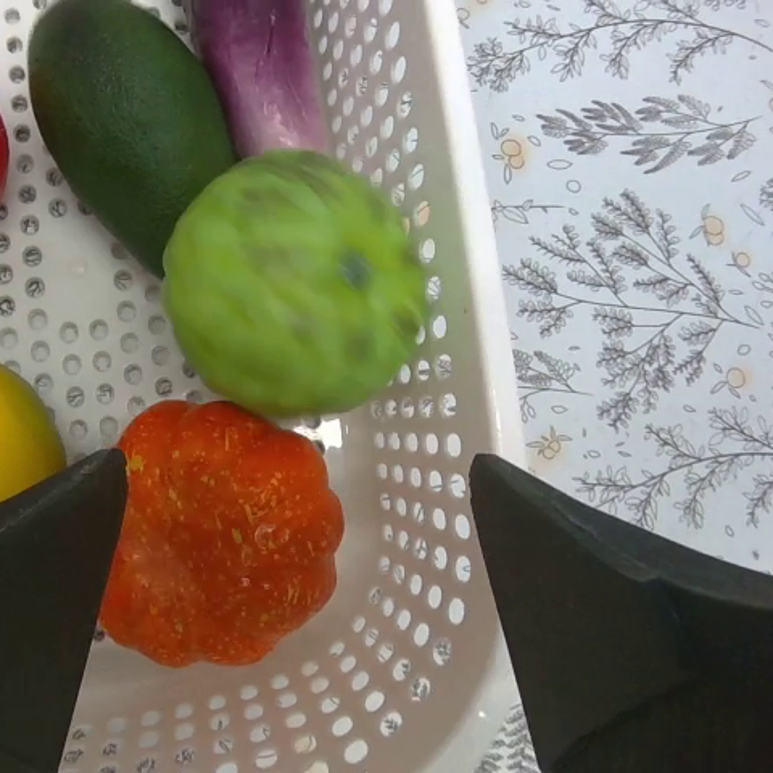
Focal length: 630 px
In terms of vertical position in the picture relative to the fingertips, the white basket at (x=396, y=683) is further down.
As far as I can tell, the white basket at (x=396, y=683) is 180 millimeters from the camera.
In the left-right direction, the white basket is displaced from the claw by 28 millimeters to the right.
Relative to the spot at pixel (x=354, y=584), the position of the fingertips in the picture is higher.
